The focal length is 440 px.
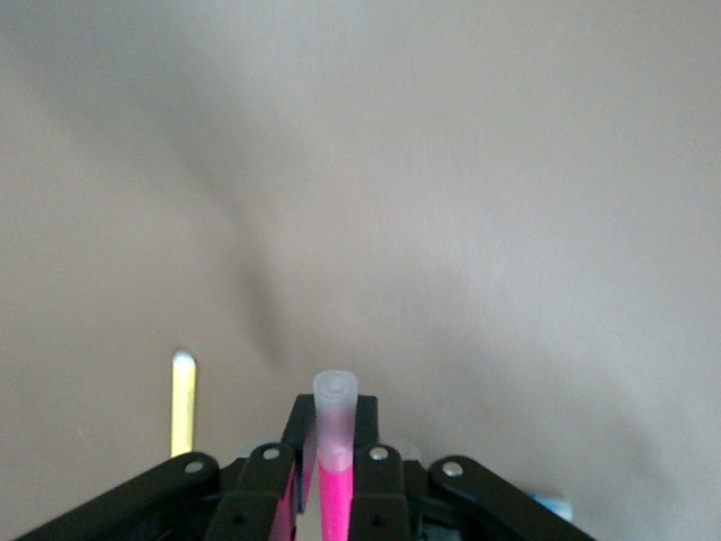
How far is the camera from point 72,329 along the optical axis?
323 millimetres

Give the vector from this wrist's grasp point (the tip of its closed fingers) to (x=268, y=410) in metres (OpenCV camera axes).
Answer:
(-0.066, 0.047, 0.187)

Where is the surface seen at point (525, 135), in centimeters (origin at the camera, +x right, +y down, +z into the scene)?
(10.8, -9.3, 29.0)

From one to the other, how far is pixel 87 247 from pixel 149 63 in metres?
0.13

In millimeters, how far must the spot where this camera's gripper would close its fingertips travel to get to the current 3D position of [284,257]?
172

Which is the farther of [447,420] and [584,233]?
[447,420]

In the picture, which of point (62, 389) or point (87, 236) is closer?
point (87, 236)

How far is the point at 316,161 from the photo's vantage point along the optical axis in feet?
0.96

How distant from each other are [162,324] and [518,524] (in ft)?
0.97

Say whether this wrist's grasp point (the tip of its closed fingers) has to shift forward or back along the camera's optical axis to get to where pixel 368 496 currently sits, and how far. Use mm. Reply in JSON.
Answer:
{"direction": "back", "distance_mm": 69}

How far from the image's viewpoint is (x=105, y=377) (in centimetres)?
33.7

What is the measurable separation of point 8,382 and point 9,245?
0.369 feet

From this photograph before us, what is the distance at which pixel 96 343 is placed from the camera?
328 mm

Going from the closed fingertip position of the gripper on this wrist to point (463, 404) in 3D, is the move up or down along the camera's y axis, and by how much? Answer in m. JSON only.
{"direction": "down", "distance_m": 0.043}

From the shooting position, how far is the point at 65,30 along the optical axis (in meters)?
0.26

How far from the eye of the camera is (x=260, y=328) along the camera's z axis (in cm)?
32.9

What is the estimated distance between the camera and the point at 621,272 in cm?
32.3

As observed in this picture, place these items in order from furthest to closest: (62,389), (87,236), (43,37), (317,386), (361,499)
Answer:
(62,389) > (87,236) > (43,37) > (317,386) > (361,499)

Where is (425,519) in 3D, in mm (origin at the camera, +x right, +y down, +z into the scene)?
(15, 61, 109)

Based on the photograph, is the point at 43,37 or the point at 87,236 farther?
the point at 87,236

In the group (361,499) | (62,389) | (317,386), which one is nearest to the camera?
(361,499)

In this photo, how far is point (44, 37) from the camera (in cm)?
26.4

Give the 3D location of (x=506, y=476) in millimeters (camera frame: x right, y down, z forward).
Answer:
(125, 176, 380)

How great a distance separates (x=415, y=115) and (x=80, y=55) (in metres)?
0.21

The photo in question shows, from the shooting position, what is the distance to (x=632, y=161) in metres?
0.30

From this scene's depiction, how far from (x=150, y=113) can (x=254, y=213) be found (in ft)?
0.30

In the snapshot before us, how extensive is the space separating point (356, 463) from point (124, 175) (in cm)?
26.2
